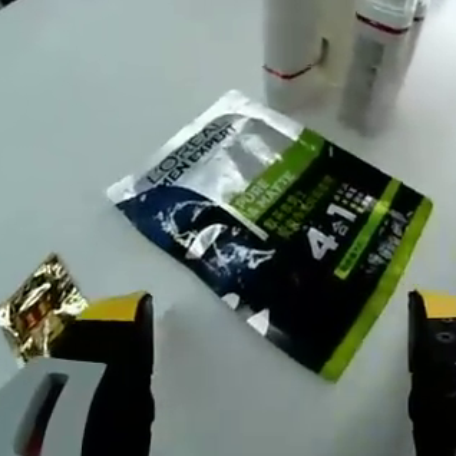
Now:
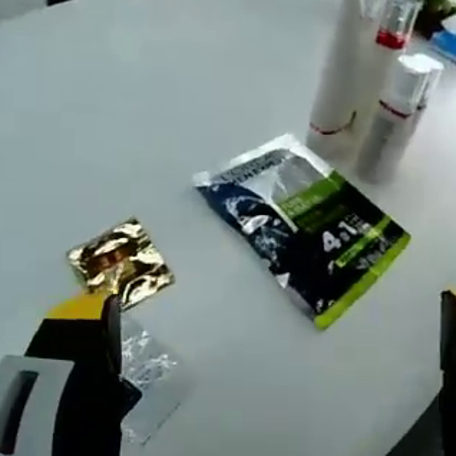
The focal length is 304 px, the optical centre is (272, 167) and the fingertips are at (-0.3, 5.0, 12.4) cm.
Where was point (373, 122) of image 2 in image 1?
[355, 47]
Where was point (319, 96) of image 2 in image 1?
[269, 25]
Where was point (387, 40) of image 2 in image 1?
out of view
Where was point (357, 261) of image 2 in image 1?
[366, 262]
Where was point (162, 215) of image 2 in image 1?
[83, 247]
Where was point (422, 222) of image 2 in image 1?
[443, 178]
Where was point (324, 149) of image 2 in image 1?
[290, 100]
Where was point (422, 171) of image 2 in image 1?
[429, 106]
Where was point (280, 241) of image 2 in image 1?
[245, 260]
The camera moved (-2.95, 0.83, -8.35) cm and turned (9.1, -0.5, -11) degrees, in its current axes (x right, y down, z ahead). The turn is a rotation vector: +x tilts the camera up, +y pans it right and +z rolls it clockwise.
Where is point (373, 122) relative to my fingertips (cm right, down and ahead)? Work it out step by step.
In image 1: (355, 47)
Lens distortion: too large to triangulate
Estimated depth ≈ 25.2 cm
Right of the camera ≈ 8.7 cm
Down from the camera ≈ -3.9 cm
Offset = (right, down, depth) - fingertips = (8.7, -3.9, 25.2) - (-0.3, 5.0, 12.4) = (9.0, -8.9, 12.8) cm
If I closed now, would that point be between the fingertips? no
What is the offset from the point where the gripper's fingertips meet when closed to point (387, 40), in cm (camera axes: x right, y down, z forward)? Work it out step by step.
In image 1: out of view, so can't triangulate
Estimated depth ≈ 24.3 cm
Right of the camera ≈ 10.3 cm
Down from the camera ≈ -11.4 cm
Offset = (right, down, depth) - fingertips = (10.3, -11.4, 24.3) - (-0.3, 5.0, 12.4) = (10.6, -16.4, 11.9) cm
If I closed now, would that point be between the fingertips? no
